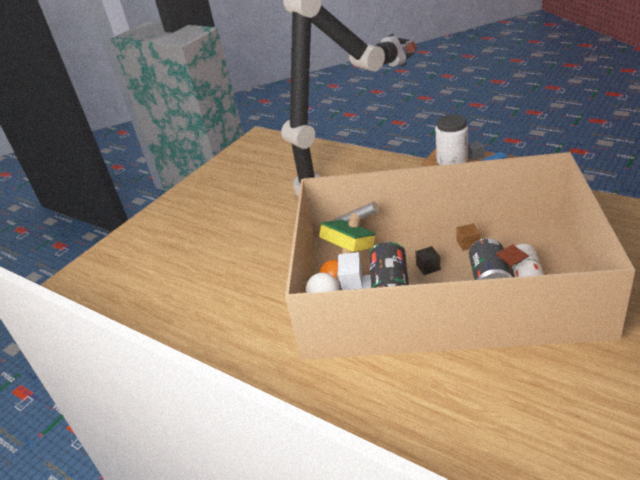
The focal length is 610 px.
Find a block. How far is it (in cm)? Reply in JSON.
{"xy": [428, 260], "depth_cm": 132.4}
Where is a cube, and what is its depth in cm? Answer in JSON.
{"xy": [467, 236], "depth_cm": 136.8}
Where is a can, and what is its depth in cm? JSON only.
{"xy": [488, 260], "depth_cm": 124.4}
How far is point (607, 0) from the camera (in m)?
4.140
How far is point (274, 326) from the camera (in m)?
1.292
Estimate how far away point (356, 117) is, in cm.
381.5
